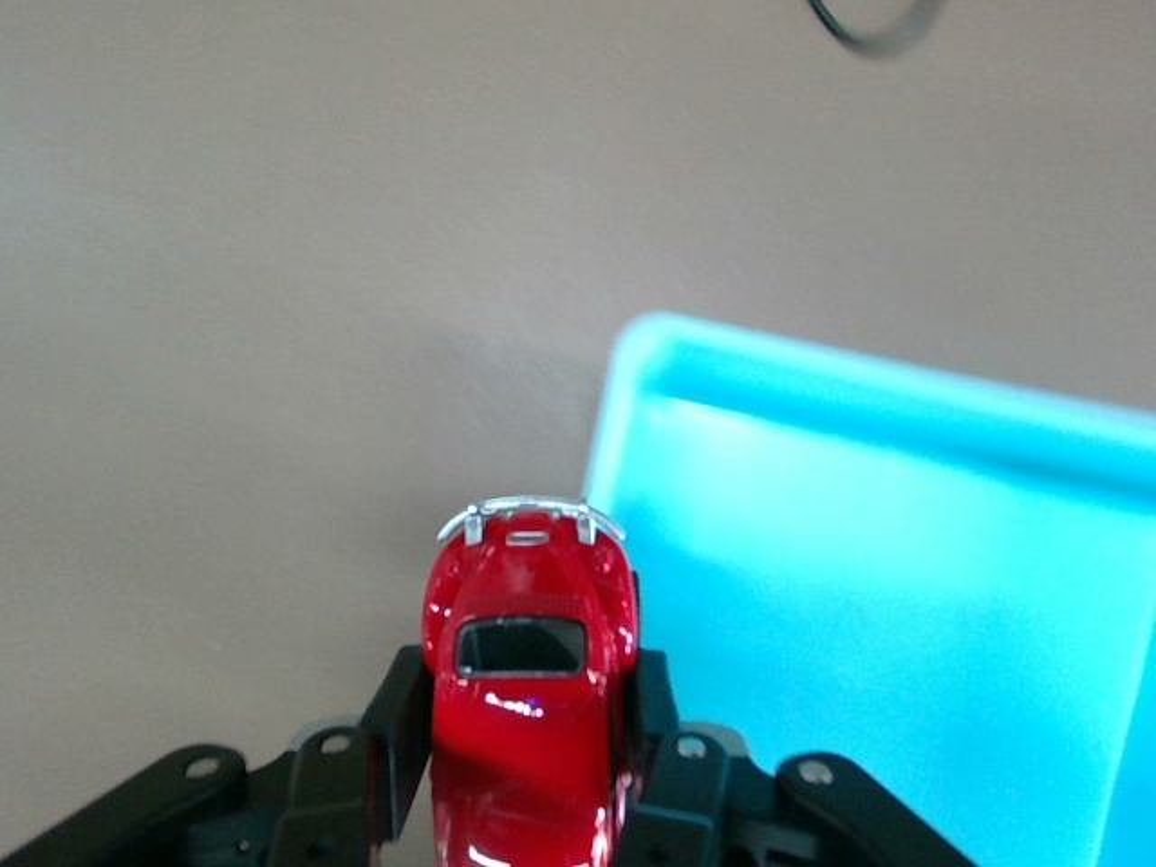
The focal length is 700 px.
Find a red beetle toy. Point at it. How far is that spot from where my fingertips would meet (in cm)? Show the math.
Where the fingertips would meet: at (536, 690), depth ≈ 16.4 cm
Red beetle toy: at (530, 698), depth ≈ 12.5 cm
Forward = object depth − fingertip depth = 12.5 − 16.4 = -3.9 cm
Right of the fingertips ≈ 0.1 cm
Down from the fingertips ≈ -1.3 cm
Distance = √(forward² + right² + down²) = √((-3.9)² + 0.1² + (-1.3)²) = 4.1 cm
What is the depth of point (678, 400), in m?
0.299
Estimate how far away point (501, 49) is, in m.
0.311
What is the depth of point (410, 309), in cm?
31.2
